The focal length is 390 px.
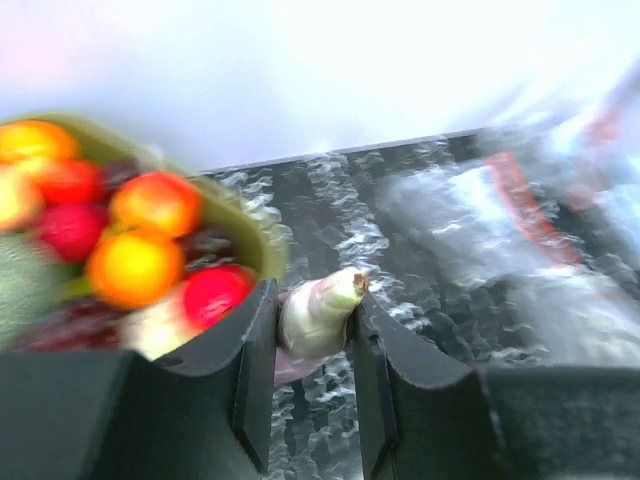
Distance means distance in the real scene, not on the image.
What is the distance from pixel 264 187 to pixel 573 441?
2.074 feet

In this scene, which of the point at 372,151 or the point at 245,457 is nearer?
the point at 245,457

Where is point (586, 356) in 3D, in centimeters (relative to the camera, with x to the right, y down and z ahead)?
(36.2, 15.4, 52.6)

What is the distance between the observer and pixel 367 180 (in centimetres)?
66.8

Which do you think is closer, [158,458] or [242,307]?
[158,458]

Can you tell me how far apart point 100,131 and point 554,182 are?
2.387 feet

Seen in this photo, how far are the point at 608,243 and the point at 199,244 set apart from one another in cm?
64.2

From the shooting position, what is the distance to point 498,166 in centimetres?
69.7

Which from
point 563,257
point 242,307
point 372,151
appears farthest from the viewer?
point 372,151

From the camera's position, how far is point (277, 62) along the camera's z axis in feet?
1.734

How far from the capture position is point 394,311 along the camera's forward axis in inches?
21.28

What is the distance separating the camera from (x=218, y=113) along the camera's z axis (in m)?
0.570

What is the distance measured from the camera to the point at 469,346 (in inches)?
20.52

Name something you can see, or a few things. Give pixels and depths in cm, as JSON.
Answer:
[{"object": "olive tub", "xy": [252, 228], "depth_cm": 43.1}, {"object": "food", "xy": [135, 265], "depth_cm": 37.0}]

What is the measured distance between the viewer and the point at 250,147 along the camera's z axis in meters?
0.645

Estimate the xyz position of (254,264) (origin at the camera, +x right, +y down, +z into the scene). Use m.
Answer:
(-0.075, 0.023, 0.435)

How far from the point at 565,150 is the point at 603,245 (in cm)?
20.8

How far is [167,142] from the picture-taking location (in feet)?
1.929
